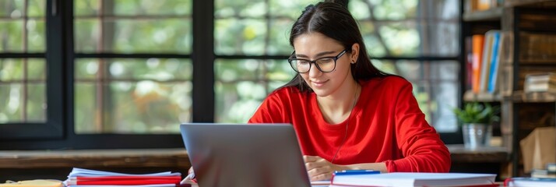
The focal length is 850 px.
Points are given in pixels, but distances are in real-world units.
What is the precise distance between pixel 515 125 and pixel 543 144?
0.16 meters

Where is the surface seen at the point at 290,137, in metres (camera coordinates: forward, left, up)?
(1.72, -0.02, -0.09)

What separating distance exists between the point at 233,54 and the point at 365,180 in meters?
2.29

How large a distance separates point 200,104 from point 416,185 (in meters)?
2.37

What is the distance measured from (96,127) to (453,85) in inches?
69.5

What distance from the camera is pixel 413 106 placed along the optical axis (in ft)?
8.07

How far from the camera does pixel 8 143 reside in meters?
3.81

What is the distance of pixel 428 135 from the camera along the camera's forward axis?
2.34 meters

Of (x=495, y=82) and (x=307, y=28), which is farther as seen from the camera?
(x=495, y=82)

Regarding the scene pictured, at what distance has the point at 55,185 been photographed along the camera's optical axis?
1.92m

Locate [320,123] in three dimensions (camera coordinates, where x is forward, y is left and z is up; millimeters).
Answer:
(2539, -127, -89)

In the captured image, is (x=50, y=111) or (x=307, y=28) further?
(x=50, y=111)

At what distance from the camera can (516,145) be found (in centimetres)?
397

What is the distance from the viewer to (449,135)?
4.25 meters

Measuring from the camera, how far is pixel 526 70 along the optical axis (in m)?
3.93

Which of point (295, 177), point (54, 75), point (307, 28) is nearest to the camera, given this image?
point (295, 177)

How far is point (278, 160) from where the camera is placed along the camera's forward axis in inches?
70.1

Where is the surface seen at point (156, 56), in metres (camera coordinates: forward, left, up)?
(3.92, 0.56, 0.17)

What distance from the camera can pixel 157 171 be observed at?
3729 mm

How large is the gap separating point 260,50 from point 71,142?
97 cm

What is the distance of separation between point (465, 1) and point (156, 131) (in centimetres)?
164

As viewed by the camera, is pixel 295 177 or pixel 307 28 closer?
pixel 295 177

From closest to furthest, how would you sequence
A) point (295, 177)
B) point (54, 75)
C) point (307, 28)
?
point (295, 177)
point (307, 28)
point (54, 75)
